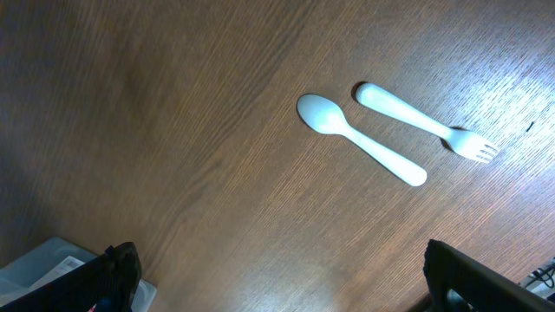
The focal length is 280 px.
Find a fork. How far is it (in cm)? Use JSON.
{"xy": [471, 146], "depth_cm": 27.7}
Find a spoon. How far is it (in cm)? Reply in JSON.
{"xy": [321, 113], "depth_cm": 28.2}
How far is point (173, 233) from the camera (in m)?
0.366
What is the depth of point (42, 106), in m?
0.324
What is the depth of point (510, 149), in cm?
28.5
